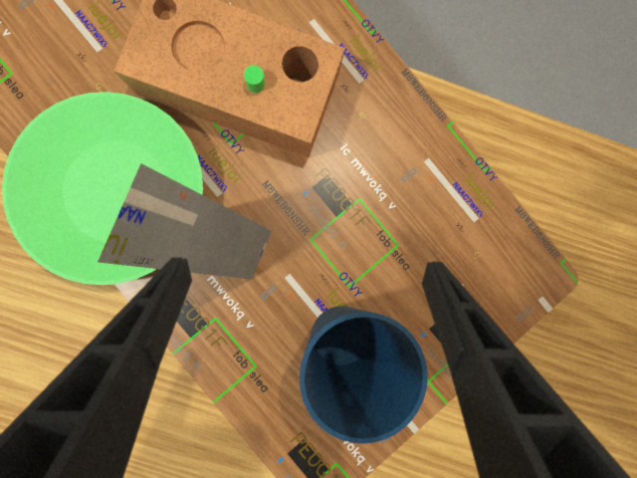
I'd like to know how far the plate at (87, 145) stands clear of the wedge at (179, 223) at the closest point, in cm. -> 0.8
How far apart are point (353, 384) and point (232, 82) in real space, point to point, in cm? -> 25.3
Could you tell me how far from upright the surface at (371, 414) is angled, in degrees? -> 6
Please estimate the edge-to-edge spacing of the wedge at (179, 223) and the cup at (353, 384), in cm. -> 6.6
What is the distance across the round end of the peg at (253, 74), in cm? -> 1.4
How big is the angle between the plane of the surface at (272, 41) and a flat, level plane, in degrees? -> 0
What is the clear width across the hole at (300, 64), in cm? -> 2.9
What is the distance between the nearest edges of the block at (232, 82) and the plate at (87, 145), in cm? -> 0.8
